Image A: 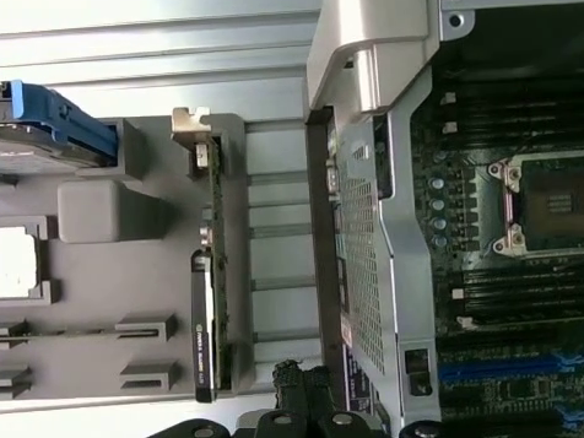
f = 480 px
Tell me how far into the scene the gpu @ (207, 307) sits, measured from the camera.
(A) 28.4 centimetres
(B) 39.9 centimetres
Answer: (A) 28.4 centimetres
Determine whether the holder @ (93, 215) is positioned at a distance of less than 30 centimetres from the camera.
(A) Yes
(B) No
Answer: (A) Yes
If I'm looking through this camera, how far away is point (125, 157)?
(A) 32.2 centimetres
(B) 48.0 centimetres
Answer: (A) 32.2 centimetres
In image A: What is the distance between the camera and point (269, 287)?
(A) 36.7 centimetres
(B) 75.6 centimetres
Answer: (A) 36.7 centimetres
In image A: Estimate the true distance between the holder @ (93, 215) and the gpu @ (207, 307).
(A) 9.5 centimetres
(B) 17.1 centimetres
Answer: (A) 9.5 centimetres
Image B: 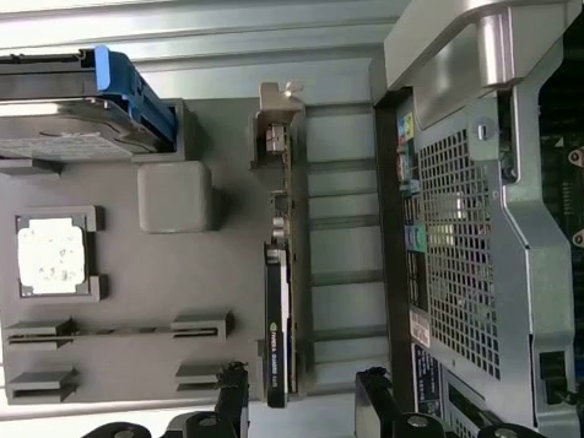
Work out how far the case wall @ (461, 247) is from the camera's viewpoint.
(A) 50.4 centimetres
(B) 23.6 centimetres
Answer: (B) 23.6 centimetres
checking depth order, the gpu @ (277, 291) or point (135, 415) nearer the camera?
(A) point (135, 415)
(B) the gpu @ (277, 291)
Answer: (B) the gpu @ (277, 291)
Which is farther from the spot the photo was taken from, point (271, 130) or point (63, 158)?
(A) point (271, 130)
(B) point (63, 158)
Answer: (B) point (63, 158)
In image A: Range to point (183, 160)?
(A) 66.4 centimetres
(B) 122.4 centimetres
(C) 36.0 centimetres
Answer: (C) 36.0 centimetres
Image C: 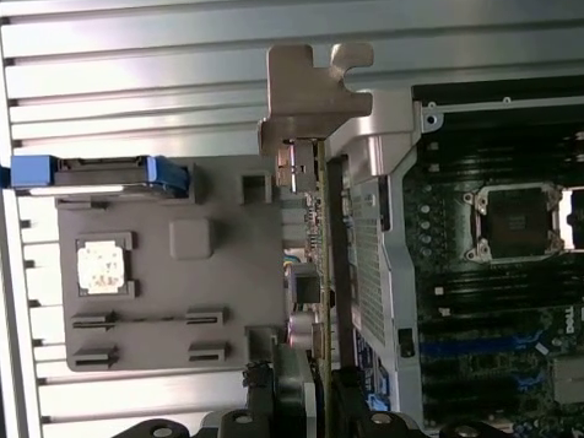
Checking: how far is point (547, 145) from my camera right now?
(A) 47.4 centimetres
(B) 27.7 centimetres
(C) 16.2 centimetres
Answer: (A) 47.4 centimetres
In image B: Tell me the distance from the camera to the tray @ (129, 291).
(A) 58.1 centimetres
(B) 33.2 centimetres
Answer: (B) 33.2 centimetres
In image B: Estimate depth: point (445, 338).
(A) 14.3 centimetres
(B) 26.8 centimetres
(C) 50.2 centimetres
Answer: (B) 26.8 centimetres
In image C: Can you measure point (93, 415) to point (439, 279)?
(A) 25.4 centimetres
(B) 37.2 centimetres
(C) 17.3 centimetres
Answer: (B) 37.2 centimetres
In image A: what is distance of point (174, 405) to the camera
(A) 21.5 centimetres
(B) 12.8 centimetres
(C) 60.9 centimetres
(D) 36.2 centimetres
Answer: (D) 36.2 centimetres
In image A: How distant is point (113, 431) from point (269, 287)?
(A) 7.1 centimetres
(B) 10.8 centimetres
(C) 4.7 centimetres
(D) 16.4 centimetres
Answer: (D) 16.4 centimetres
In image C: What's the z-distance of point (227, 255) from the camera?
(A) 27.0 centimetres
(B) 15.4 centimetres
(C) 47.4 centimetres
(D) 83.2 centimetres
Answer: (C) 47.4 centimetres
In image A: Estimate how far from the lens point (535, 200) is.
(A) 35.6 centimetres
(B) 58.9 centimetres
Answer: (A) 35.6 centimetres
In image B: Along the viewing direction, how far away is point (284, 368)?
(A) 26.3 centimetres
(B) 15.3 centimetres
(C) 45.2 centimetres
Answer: (A) 26.3 centimetres
